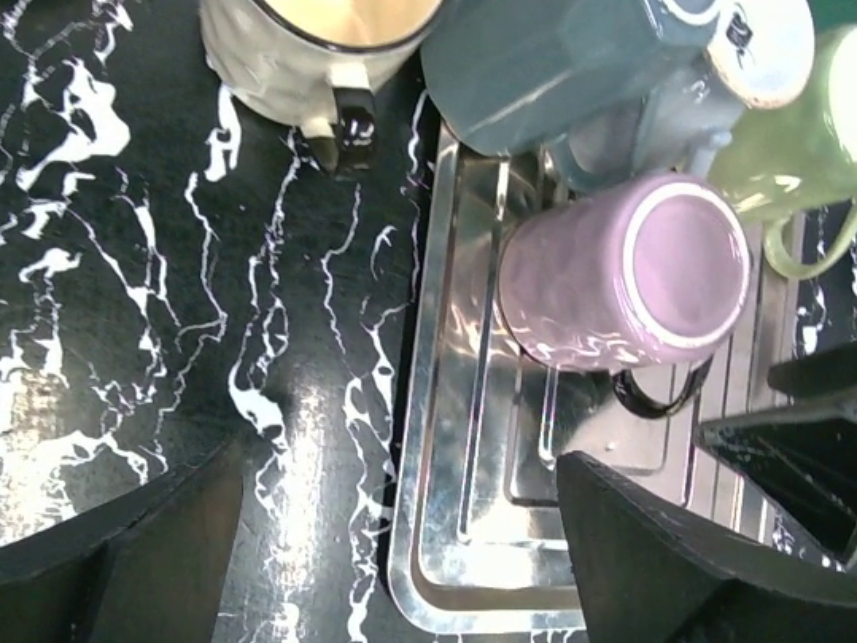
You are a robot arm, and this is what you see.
end effector tip to the green mug located at x=824, y=150 distance (centimetres):
28.2
the white mug located at x=304, y=56 depth estimate (centimetres):
21.4
the white mug located at x=304, y=56 L-R distance from jaws (centimetres; positive means right):
-3.6
